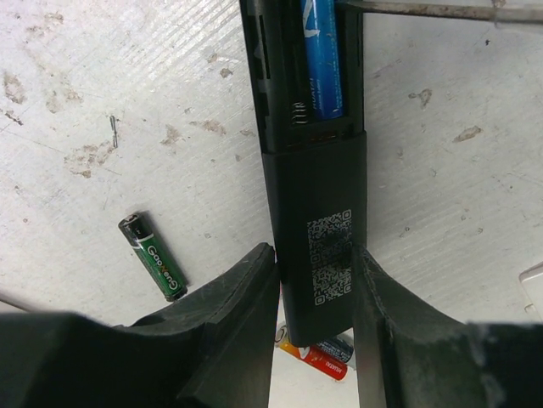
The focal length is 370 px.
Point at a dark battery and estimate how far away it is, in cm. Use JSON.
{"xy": [159, 263], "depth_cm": 15.8}
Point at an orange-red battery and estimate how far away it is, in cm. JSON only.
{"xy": [316, 356], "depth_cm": 18.6}
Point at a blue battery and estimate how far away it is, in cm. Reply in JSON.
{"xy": [323, 81], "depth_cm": 11.6}
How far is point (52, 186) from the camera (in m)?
0.148
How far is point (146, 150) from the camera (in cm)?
14.2
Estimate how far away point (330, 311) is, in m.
0.152
